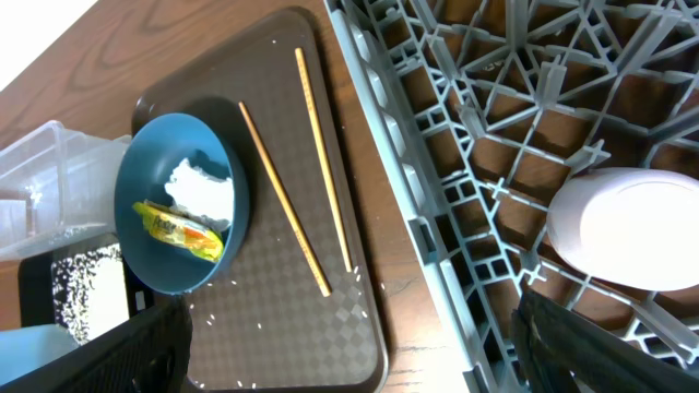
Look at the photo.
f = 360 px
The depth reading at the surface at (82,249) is 542mm.
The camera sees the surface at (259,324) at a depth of 388mm.
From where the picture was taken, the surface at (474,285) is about 280mm away.
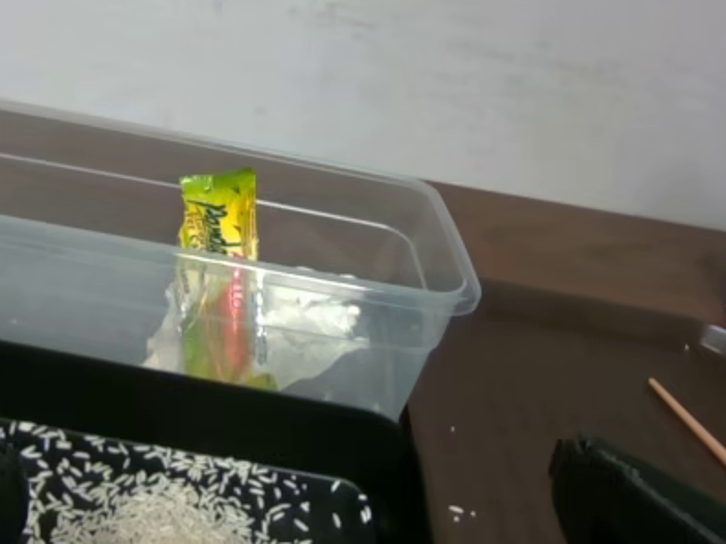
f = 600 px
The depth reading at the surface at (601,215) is 681mm.
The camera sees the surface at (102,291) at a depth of 244mm.
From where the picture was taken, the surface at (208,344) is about 264mm away.
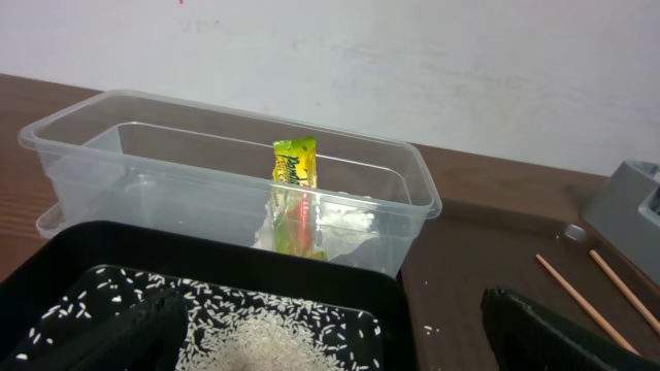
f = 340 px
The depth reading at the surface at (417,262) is 356mm.
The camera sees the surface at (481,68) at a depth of 560mm.
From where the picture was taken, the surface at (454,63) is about 555mm away.
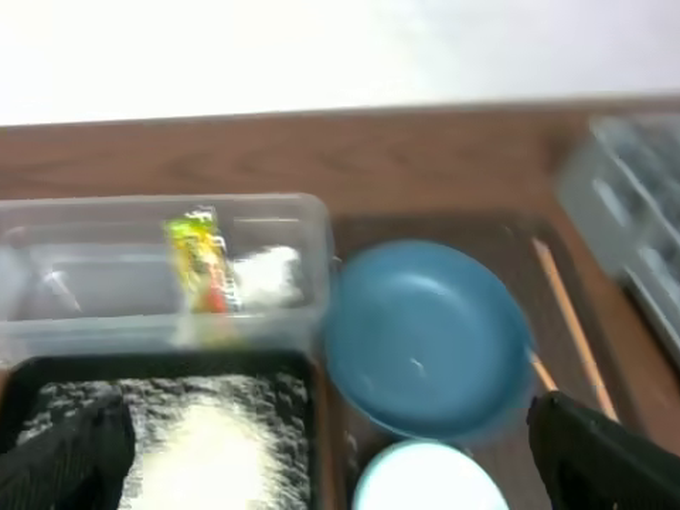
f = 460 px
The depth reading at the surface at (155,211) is 441mm.
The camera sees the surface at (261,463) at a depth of 398mm.
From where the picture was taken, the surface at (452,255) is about 489mm away.
